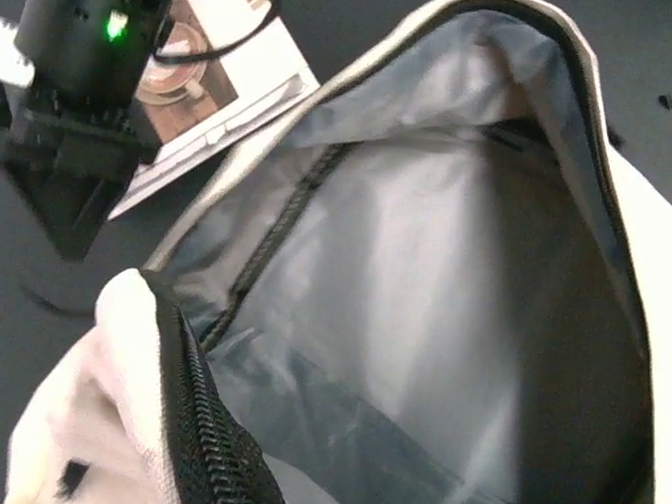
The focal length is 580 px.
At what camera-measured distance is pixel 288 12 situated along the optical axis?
51.1cm

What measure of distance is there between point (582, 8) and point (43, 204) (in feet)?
1.32

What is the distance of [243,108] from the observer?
17.73 inches

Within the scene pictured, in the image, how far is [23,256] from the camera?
51.1 cm

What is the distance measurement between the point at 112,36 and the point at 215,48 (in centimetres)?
24.1

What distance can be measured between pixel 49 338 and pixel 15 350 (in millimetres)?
36

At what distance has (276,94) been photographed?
454 mm

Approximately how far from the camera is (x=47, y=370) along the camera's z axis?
47.0 cm

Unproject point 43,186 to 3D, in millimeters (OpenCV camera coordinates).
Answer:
(-145, -32, 275)

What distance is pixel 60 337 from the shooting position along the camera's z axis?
18.77 inches

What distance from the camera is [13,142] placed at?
0.798ft

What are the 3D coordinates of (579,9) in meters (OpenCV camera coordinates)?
(0.183, -0.182, 0.443)

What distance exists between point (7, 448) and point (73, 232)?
27.1cm

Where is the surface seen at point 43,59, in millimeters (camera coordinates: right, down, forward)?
(-125, -82, 236)

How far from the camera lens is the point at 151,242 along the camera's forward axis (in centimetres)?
48.0

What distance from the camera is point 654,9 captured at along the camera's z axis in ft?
1.41
